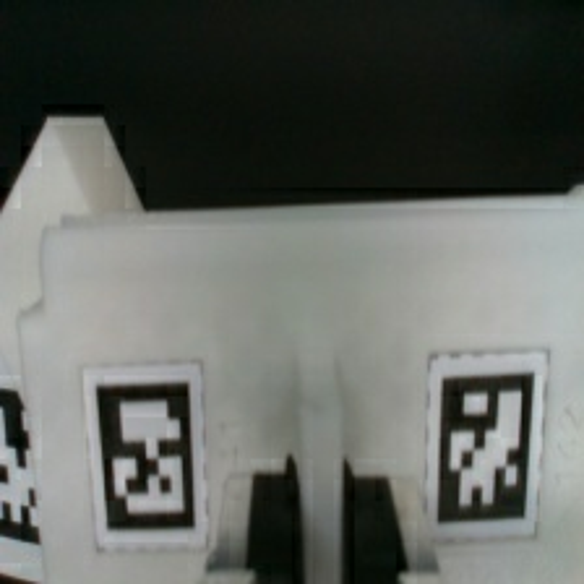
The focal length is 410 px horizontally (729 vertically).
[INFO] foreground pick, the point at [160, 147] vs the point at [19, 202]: The point at [19, 202]
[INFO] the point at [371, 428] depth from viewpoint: 85 mm
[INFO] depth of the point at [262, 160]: 173 mm
